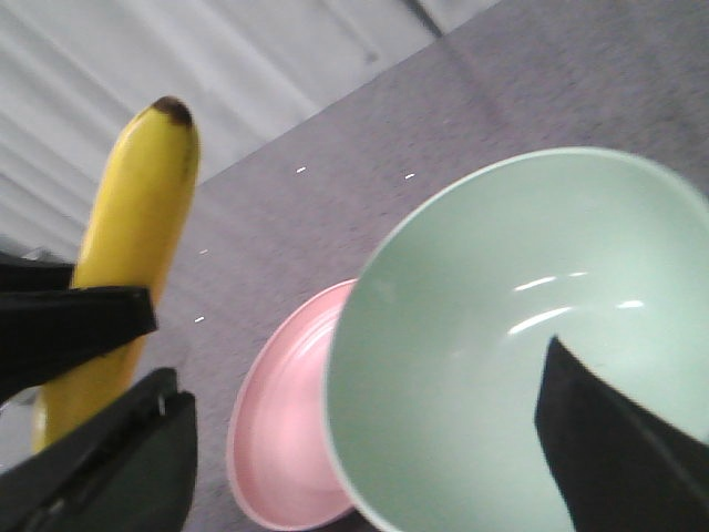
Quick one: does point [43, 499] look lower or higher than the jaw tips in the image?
lower

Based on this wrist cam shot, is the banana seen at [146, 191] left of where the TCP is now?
yes

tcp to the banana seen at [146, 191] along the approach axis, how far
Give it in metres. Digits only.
0.106

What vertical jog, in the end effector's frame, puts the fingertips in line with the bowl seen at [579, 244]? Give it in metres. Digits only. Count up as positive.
-0.030

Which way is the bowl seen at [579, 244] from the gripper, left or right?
right

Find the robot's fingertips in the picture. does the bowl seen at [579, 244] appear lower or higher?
higher

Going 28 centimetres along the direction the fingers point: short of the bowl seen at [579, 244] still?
no

